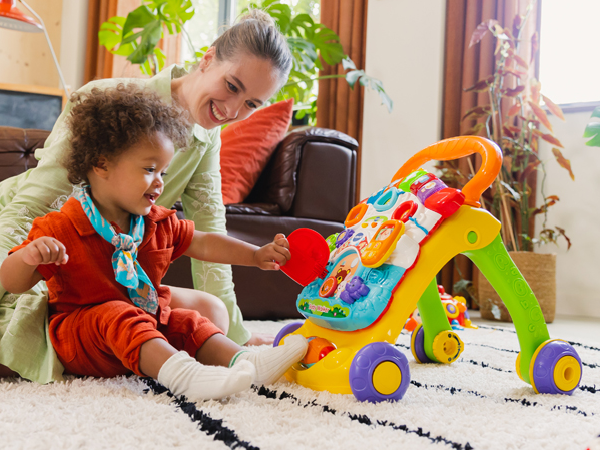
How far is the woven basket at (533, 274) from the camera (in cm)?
212.3
